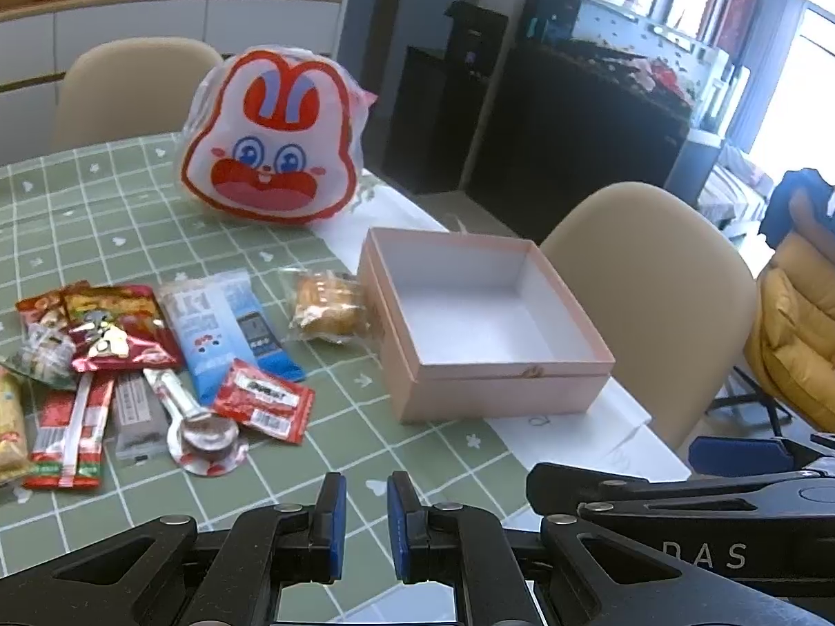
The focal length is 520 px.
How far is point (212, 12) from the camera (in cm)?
116.8
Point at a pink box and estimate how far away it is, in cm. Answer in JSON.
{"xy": [483, 331], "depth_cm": 54.0}
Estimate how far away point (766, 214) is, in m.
1.68
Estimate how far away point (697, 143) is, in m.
1.62
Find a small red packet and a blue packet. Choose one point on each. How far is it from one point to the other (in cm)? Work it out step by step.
Small red packet: at (253, 397), depth ≈ 40.9 cm
Blue packet: at (214, 316), depth ≈ 46.0 cm
Difference across the image ≈ 8.4 cm
Depth difference = 46.0 - 40.9 = 5.1 cm
Straight-line distance = √(difference across the image² + depth difference²) = √(8.4² + 5.1²) = 9.8 cm
